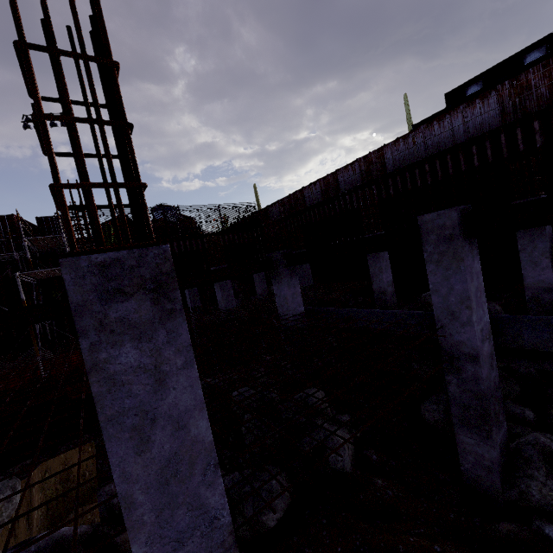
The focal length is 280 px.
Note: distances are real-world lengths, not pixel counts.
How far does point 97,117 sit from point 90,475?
24.7 ft

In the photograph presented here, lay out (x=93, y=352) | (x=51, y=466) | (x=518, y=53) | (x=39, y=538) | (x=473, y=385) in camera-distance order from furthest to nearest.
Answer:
1. (x=518, y=53)
2. (x=51, y=466)
3. (x=473, y=385)
4. (x=39, y=538)
5. (x=93, y=352)

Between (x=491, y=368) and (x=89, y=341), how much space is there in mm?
5789

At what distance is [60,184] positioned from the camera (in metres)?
1.60

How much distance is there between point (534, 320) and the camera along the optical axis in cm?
554

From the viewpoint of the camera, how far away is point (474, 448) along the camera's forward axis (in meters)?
4.84

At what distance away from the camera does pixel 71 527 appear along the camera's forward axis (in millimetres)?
4391

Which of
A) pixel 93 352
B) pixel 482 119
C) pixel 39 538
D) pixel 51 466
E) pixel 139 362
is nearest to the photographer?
pixel 93 352

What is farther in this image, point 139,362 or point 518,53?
point 518,53

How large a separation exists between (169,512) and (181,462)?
0.29 m

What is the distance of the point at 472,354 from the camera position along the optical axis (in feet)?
15.0

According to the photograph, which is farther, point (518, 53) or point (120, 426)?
point (518, 53)

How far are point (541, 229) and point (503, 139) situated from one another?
19.9 ft

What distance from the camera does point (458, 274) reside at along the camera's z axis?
14.8 feet

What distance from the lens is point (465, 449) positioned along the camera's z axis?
16.4 feet

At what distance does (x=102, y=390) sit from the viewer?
1621 mm

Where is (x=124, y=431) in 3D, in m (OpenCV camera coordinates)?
(-0.92, 0.94, 1.67)

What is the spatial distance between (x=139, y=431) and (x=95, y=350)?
0.58 metres

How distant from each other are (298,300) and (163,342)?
7.15 m

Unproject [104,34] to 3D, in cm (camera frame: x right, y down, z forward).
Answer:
(-113, -158, 181)

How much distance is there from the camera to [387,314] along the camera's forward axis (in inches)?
324

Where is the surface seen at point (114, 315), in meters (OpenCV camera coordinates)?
(-0.98, 0.24, 1.68)

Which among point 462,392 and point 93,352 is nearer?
point 93,352
